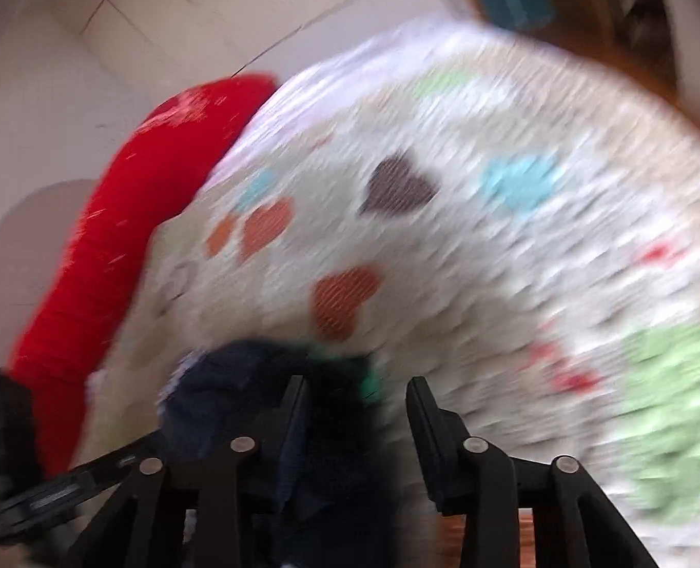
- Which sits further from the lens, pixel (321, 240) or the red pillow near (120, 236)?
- the red pillow near (120, 236)
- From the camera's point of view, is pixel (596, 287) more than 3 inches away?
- yes
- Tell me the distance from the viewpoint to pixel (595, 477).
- 3.2 inches
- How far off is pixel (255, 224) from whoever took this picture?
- 14.8 inches
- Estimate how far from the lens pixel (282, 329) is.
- 9.4 inches
